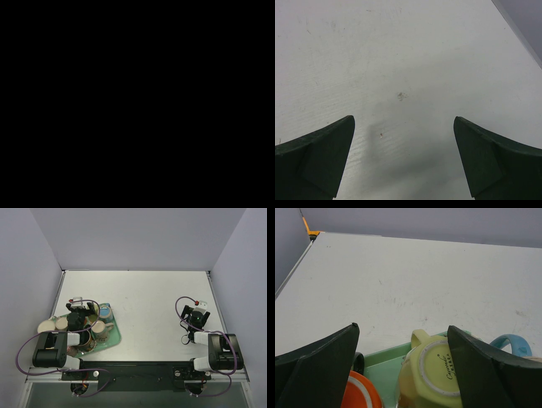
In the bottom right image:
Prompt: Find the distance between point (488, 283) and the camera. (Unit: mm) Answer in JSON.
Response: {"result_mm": 375}

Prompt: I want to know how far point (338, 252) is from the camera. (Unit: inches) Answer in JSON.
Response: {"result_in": 16.4}

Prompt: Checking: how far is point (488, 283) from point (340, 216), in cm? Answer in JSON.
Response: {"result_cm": 43.4}

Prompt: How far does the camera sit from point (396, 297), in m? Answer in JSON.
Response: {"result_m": 0.330}

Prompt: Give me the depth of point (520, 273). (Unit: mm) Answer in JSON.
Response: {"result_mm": 407}

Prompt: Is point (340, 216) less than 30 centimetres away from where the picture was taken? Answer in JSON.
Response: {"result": false}

